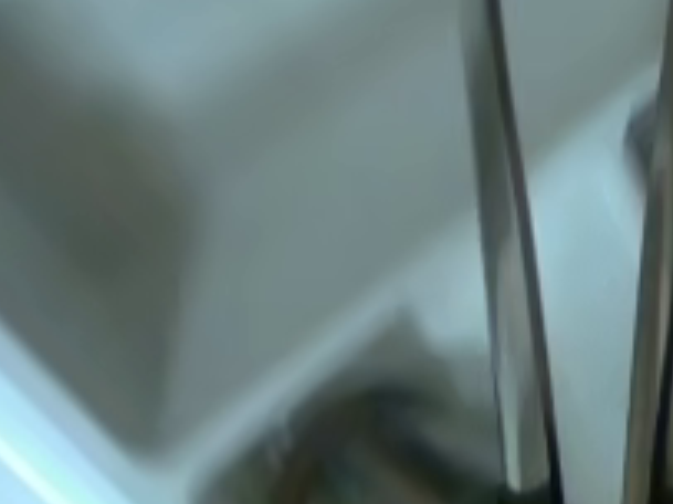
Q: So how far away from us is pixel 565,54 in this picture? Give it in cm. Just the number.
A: 22.5
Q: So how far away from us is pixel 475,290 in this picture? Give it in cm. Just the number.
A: 25.2
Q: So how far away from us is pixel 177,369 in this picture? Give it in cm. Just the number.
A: 21.2
